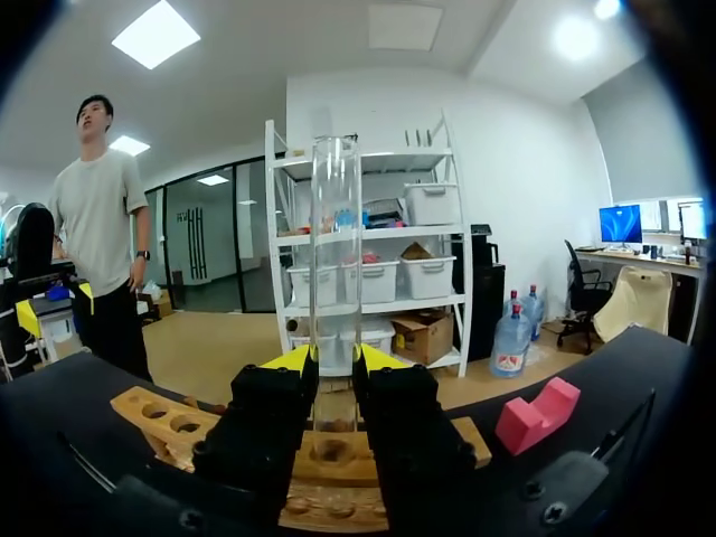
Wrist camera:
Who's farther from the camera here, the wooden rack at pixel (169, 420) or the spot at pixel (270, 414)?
the wooden rack at pixel (169, 420)
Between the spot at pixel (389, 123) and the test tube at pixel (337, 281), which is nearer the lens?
the test tube at pixel (337, 281)
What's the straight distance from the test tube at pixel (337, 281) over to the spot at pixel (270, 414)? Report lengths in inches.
2.4 inches
